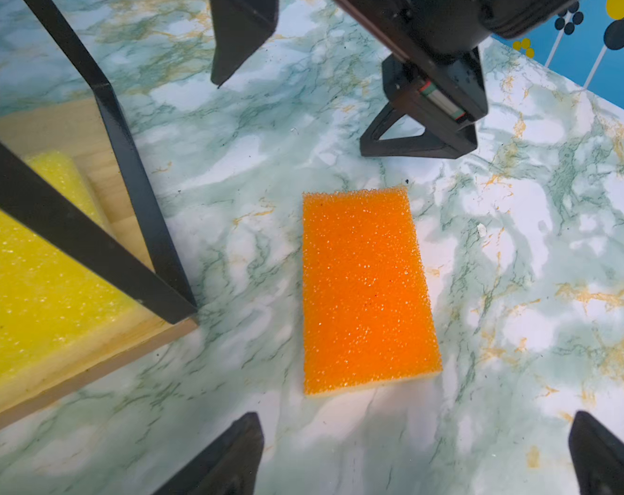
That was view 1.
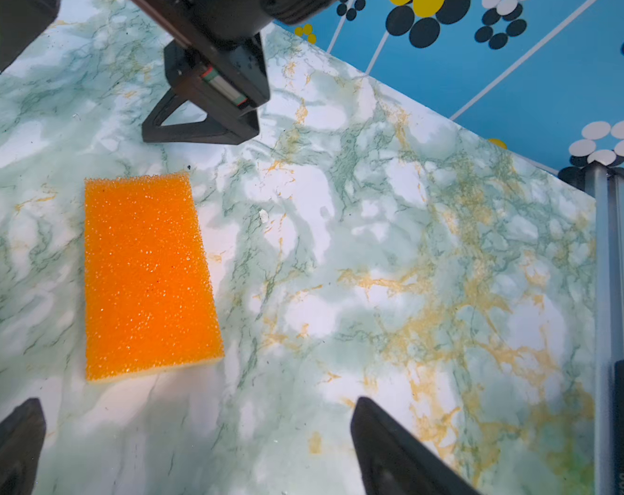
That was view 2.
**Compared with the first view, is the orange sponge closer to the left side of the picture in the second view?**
yes

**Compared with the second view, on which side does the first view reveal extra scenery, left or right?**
left

